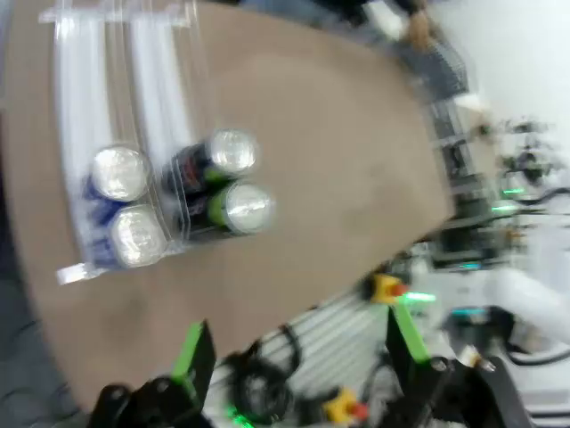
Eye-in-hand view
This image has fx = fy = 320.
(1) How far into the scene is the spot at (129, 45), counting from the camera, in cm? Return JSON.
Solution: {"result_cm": 38.7}
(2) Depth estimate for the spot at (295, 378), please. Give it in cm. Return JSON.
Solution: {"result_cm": 66.2}
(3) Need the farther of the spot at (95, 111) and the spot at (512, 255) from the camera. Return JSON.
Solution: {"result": "spot at (512, 255)"}
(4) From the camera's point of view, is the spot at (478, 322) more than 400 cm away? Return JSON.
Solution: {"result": false}
